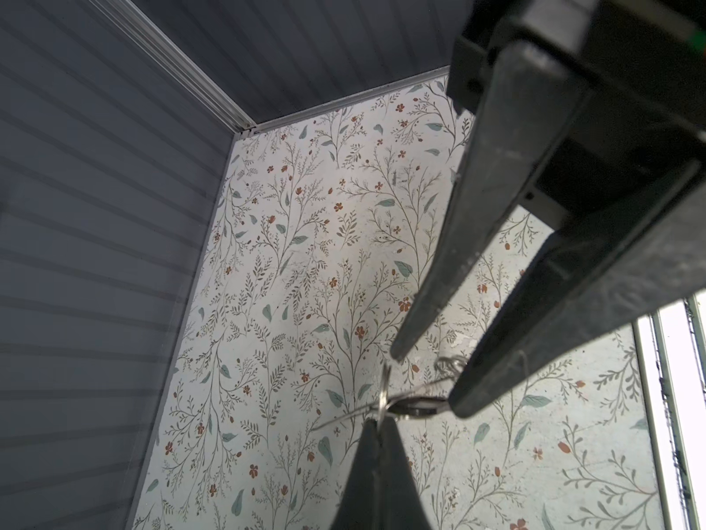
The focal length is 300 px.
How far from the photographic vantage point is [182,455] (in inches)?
20.47

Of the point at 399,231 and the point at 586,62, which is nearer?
the point at 586,62

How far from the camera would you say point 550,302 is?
0.228 feet

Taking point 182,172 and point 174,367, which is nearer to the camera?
point 174,367

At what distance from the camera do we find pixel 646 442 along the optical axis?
253mm

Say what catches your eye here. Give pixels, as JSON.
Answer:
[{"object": "thin wire ring", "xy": [382, 390]}]

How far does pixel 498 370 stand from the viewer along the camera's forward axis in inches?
2.95

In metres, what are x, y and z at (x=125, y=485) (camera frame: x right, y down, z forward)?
(-0.399, 0.365, 0.562)

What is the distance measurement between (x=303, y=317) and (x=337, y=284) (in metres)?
0.08

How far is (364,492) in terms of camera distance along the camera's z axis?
6.6 centimetres

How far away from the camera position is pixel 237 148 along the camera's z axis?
72.8cm

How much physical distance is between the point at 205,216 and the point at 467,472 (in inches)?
26.92

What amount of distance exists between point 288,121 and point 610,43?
0.79 m

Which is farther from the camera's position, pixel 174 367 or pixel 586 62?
pixel 174 367

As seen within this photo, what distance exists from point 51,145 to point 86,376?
0.34m

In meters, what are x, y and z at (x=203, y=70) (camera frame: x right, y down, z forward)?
(-0.320, -0.393, 0.676)

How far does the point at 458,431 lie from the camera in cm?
33.2

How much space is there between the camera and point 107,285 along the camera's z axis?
1.804 feet
